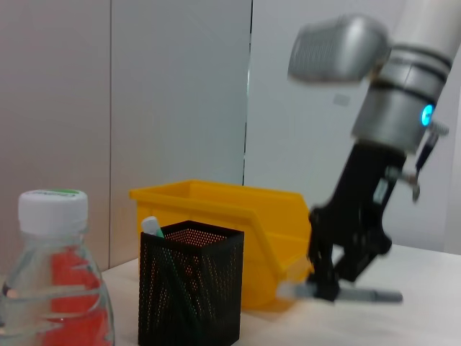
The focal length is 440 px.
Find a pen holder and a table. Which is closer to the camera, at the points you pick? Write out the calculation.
Pen holder: pixel (190, 285), depth: about 37.5 cm
Table: pixel (360, 324), depth: about 48.1 cm
Comparison: 37.5 < 48.1
Answer: pen holder
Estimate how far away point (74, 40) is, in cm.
52.4
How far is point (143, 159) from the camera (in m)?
0.655
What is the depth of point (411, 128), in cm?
35.9
